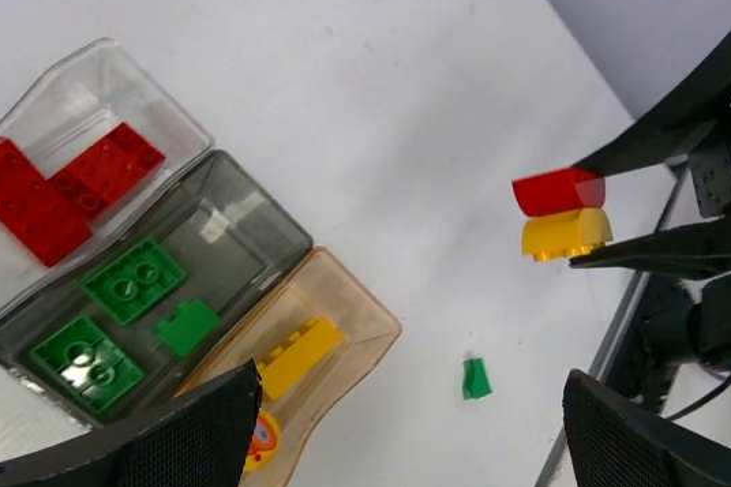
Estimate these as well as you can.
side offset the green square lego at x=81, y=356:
Left by 19 cm
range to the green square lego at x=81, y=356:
29 cm
